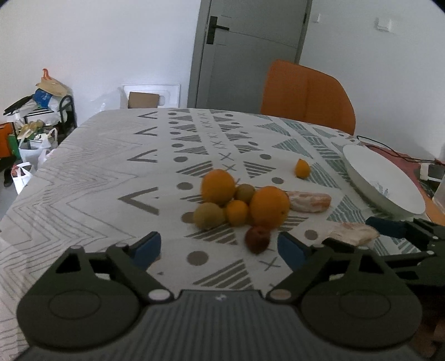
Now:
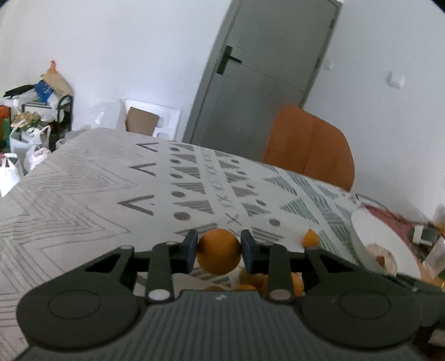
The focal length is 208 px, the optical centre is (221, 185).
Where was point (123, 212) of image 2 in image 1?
[132, 165]
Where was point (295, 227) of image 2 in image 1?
[287, 160]
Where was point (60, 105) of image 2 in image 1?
[61, 106]
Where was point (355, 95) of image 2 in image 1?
[346, 44]
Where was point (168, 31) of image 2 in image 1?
[151, 15]
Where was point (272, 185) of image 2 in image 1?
[266, 129]
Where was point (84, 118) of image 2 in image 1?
[87, 112]
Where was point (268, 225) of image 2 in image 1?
[259, 159]
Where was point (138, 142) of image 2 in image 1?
[138, 114]
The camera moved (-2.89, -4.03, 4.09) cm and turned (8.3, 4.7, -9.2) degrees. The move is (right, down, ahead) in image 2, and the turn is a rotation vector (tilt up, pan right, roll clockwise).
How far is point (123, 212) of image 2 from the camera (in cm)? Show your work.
Match in image 1: (132, 165)
Lens distortion: too large to triangulate
Depth by eye ≈ 20.6 cm
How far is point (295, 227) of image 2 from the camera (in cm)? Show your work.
Match in image 1: (287, 160)
Lens distortion: too large to triangulate
Depth by eye ≈ 29.1 cm
